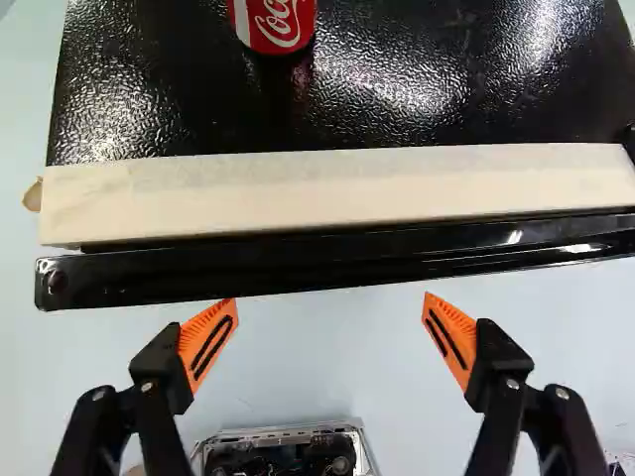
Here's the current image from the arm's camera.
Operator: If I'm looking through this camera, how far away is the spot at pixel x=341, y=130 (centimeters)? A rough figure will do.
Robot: 18 centimeters
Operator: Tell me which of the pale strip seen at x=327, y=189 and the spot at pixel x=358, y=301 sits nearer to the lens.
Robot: the pale strip seen at x=327, y=189
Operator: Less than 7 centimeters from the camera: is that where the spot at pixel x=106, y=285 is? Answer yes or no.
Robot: no
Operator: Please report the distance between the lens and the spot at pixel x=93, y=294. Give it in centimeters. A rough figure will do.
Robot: 16 centimeters
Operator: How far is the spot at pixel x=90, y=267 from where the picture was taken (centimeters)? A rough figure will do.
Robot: 16 centimeters
